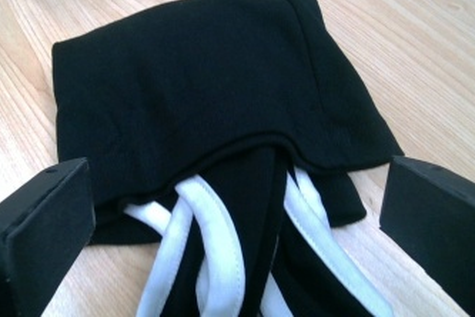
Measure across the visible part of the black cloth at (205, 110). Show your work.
Actual size ≈ 15.2 cm
Edges: (57, 145), (358, 76)
Size in pixels = √((358 − 57)² + (145 − 76)²) = 309 px
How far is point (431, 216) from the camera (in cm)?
7.1
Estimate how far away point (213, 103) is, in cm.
12.4
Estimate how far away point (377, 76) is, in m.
0.207
